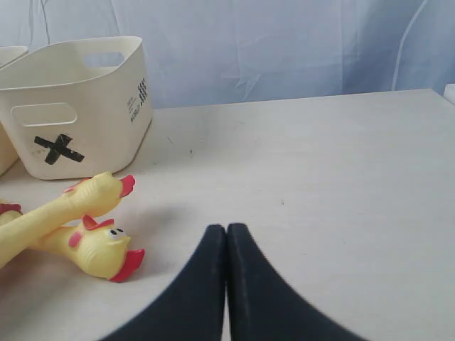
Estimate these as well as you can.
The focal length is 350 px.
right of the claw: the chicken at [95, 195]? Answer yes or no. No.
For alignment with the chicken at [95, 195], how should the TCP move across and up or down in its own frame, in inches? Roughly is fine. Left by 5 in, then down by 4 in.
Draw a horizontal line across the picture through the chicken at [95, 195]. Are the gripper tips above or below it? Below.
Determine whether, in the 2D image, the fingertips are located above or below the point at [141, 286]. Above.
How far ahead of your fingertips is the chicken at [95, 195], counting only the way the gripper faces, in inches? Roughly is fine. 9 in.
